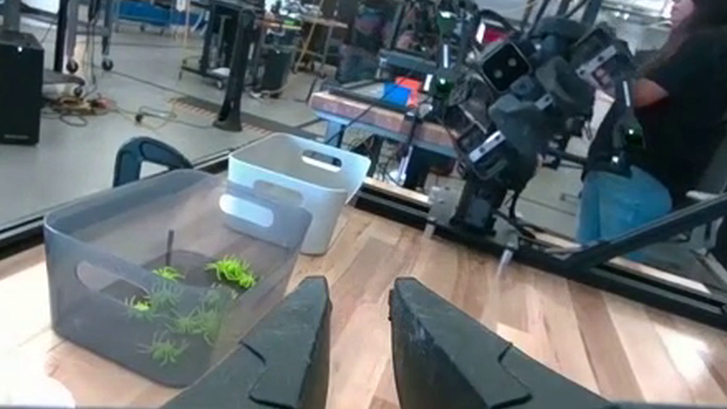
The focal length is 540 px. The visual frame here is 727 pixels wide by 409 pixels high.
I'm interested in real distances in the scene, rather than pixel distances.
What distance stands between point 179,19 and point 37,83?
1.78 metres

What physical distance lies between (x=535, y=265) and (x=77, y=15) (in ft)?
14.34

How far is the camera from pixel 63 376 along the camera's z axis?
1.056ft

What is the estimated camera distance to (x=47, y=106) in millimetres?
3850

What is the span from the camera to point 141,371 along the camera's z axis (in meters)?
0.34

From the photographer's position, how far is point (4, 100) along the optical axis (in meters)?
2.98

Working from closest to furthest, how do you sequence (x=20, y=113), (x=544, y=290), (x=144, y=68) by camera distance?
(x=544, y=290) → (x=20, y=113) → (x=144, y=68)

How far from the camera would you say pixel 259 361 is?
68mm

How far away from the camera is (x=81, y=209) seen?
1.232 ft

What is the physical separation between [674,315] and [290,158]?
0.54 meters

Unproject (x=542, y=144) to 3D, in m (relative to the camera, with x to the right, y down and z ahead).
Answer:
(0.182, -0.061, 0.569)

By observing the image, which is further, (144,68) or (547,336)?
(144,68)

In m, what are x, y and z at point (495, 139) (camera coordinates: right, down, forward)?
(0.140, -0.069, 0.589)

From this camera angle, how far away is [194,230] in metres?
0.52

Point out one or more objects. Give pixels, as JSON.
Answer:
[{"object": "person", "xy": [676, 75]}]

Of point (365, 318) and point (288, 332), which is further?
point (365, 318)

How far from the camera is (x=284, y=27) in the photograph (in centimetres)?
446.5

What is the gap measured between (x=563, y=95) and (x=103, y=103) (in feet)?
14.18
